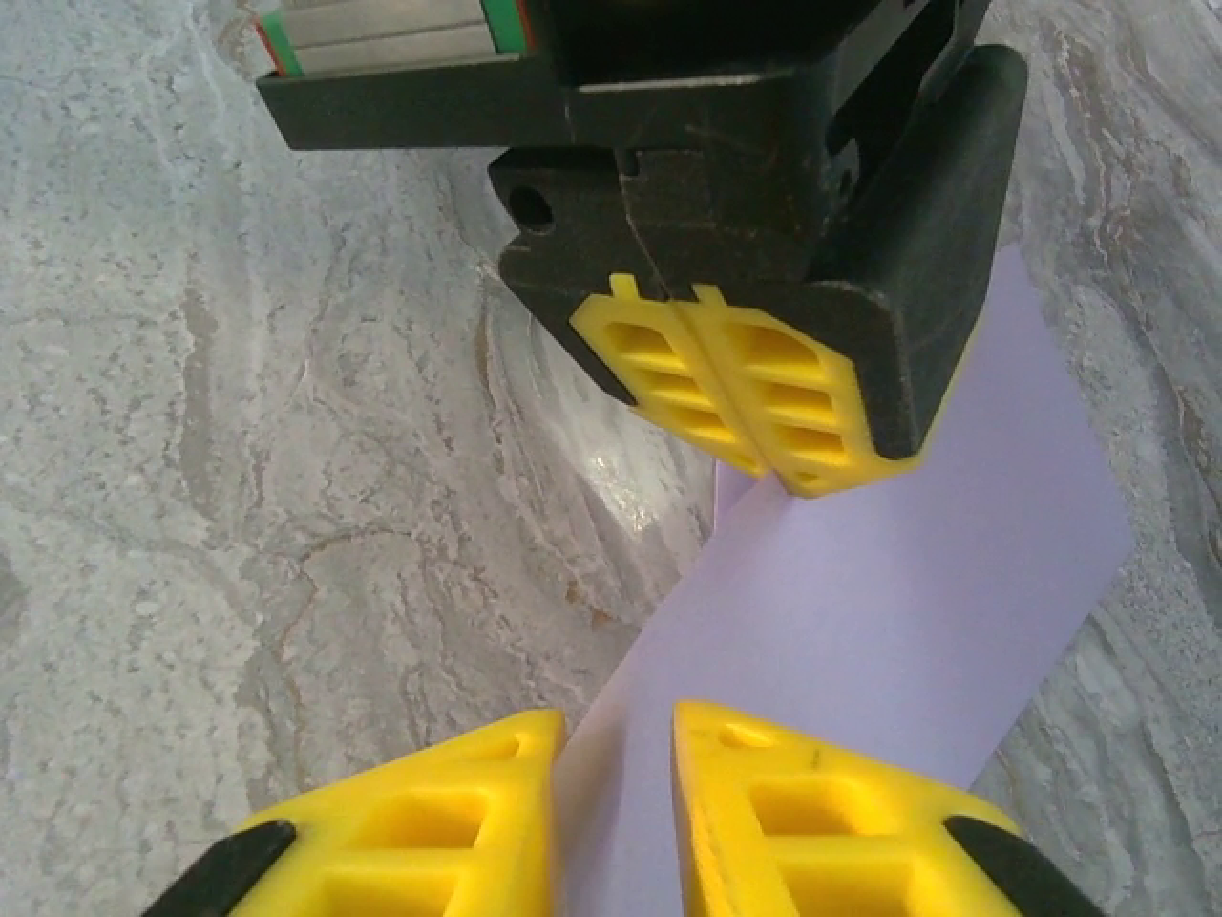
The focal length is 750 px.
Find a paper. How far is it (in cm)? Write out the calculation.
Pixel: (888, 619)
Edges: (727, 513), (974, 776)
Apparent size = √((974 − 727)² + (776 − 513)²) = 361 px
Physical size ≈ 8.7 cm
Depth = focal length × physical size ÷ apparent size = 750 × 8.7 ÷ 361 = 18.1 cm
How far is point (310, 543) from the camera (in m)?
0.138
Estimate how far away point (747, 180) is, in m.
0.065
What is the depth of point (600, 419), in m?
0.172
